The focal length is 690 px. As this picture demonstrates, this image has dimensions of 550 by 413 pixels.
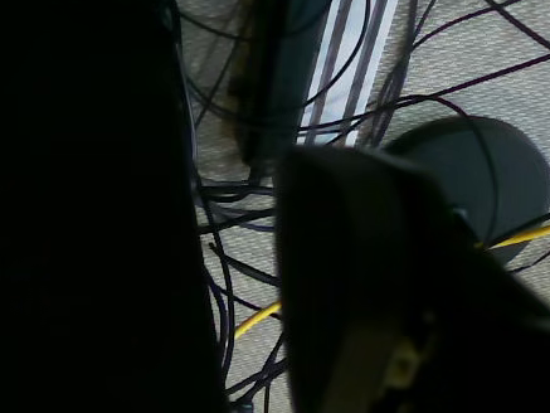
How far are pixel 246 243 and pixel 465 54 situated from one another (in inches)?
11.68

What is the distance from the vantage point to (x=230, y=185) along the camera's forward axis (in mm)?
713

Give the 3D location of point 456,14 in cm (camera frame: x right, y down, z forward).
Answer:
(16.8, -18.4, 71.0)

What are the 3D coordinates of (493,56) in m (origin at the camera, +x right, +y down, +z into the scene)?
(0.213, -0.150, 0.749)

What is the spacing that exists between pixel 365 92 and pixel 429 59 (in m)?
0.089

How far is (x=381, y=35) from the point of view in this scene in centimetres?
66.2

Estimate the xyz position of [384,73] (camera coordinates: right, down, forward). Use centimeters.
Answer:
(10.2, -13.0, 71.3)

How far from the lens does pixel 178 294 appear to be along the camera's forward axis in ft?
0.940

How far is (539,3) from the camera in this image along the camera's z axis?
0.729 metres

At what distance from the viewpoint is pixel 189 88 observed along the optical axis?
2.176 feet

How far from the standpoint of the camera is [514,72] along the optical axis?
768 millimetres

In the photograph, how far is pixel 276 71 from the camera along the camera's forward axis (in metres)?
0.621

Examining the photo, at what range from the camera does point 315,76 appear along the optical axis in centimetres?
65.1

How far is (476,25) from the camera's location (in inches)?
28.61
